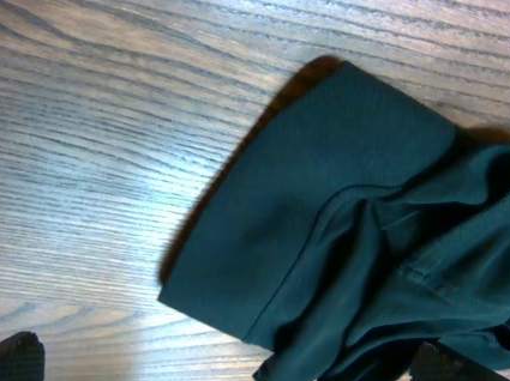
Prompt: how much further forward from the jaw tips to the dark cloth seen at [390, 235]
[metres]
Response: 0.11 metres

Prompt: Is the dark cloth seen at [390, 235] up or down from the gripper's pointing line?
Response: down

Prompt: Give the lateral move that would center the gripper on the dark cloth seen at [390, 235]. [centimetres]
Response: right by 9 centimetres

